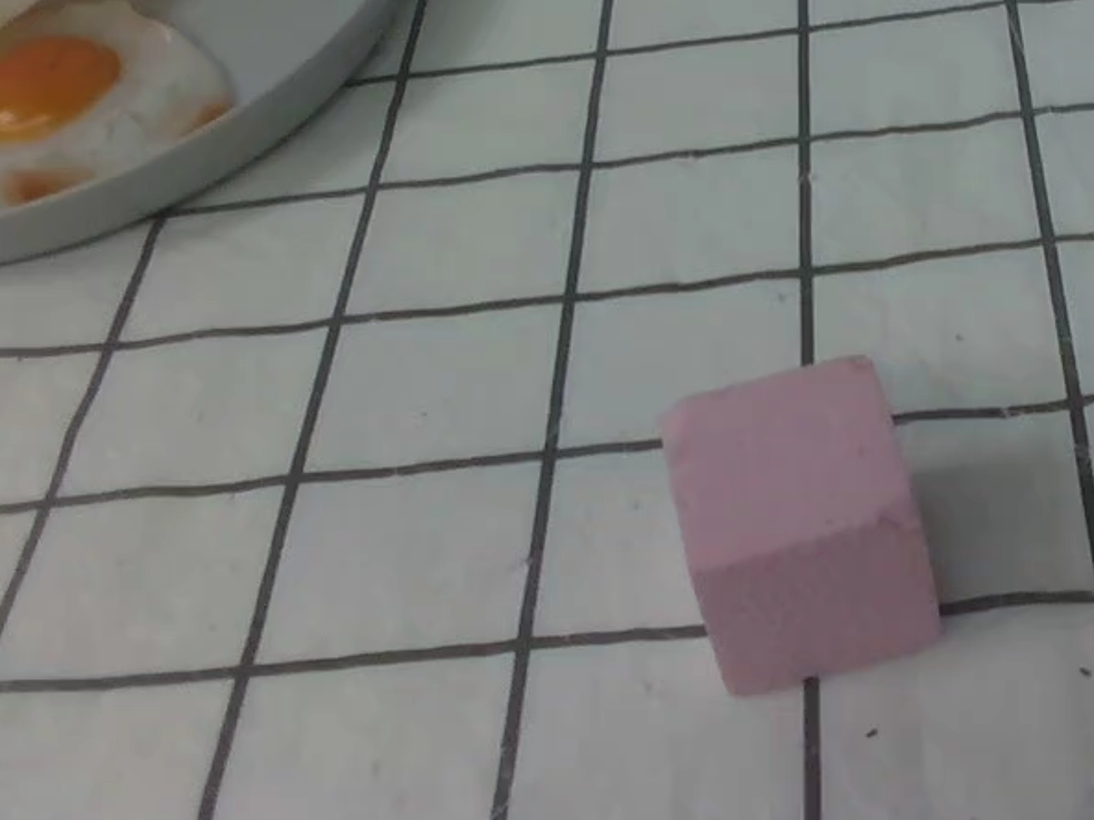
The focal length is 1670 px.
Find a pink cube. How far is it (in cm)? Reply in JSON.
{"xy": [802, 519], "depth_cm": 24.4}
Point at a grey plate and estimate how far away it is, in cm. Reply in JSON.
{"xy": [348, 24], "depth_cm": 37.9}
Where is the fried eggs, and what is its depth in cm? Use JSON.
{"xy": [34, 85], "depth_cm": 40.0}
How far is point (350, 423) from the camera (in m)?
0.320
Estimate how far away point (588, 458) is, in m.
0.304
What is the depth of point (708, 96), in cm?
37.4
